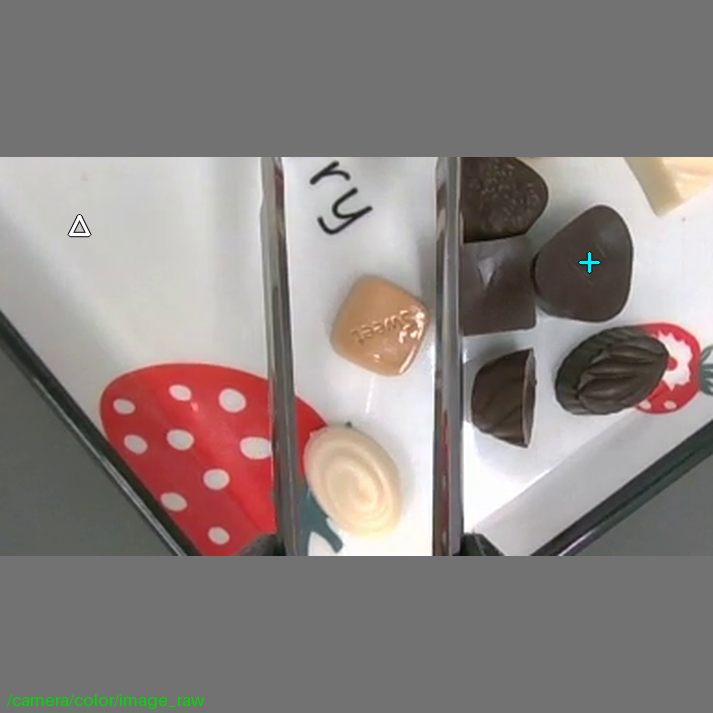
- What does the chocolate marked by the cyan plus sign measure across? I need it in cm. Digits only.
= 3.0
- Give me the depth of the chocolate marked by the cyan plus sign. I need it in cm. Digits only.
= 21.4
